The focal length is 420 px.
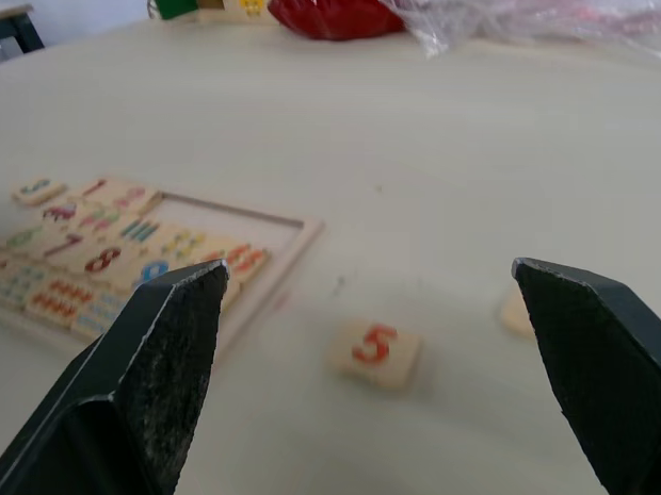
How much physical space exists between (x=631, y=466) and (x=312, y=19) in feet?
1.871

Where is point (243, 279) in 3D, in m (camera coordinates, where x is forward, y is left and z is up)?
(0.211, 0.044, -0.016)

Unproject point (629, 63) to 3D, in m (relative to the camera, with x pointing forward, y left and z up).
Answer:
(0.392, -0.287, 0.177)

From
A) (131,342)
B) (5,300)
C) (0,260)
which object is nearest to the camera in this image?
(131,342)

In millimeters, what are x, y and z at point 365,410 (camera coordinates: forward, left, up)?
(154, -13, -61)

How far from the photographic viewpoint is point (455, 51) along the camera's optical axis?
18.36 inches

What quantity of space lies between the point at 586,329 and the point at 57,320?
22.1 centimetres

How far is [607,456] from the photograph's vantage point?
0.070 meters

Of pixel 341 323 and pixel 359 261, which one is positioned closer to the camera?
pixel 341 323

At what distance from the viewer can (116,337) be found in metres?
0.064

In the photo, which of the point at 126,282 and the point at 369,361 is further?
the point at 126,282

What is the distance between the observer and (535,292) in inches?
3.64

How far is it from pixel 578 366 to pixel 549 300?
1.5cm

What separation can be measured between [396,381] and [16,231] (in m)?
0.263

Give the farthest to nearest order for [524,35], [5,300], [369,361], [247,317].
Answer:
[524,35], [5,300], [247,317], [369,361]

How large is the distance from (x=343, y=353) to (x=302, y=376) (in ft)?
0.064

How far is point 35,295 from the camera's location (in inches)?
8.52

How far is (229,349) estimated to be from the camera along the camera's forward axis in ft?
0.592

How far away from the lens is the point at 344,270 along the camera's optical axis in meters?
0.212

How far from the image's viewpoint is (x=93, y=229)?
0.260m

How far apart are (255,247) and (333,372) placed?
9.2 cm

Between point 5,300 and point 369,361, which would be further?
point 5,300

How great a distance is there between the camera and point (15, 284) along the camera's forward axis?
22.6 cm
